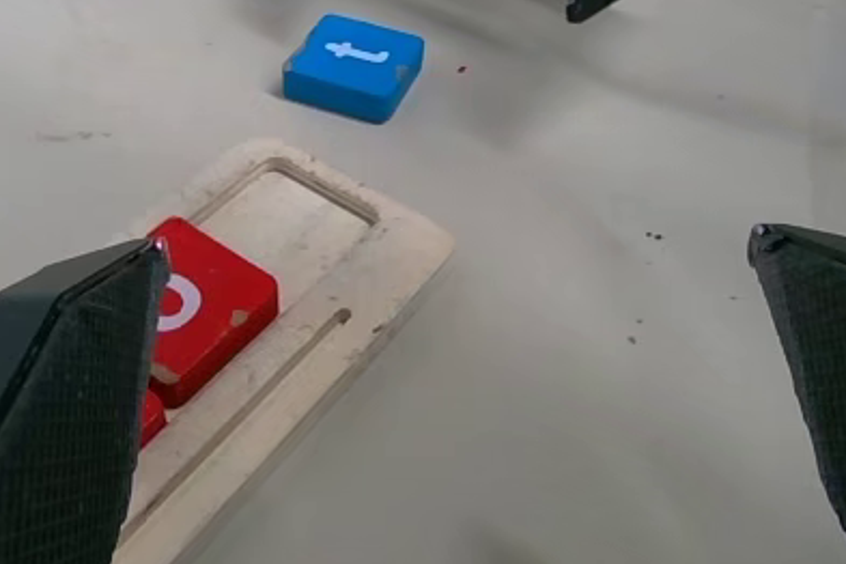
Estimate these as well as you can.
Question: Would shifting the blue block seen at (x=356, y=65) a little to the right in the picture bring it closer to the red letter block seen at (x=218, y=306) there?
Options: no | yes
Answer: no

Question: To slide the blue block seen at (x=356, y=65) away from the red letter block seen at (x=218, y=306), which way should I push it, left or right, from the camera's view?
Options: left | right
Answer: right

